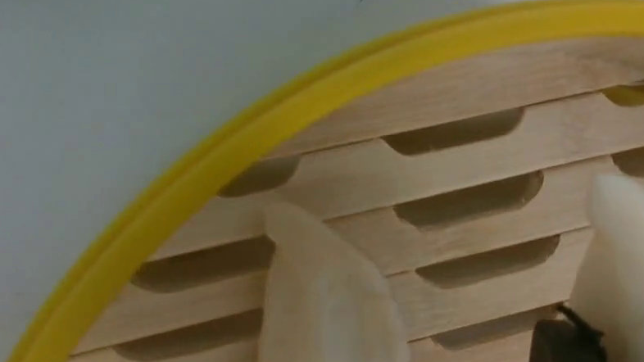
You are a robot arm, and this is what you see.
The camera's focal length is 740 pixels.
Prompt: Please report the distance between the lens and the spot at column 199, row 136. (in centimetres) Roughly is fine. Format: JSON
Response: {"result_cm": 17}

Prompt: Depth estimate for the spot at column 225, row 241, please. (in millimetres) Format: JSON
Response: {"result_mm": 143}

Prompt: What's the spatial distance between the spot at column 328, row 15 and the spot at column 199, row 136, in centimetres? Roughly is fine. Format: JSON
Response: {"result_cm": 4}

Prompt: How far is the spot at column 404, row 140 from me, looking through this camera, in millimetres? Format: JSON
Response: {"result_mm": 149}

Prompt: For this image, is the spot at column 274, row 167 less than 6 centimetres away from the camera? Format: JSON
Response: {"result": false}

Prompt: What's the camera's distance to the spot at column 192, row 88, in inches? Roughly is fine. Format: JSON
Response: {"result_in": 7}

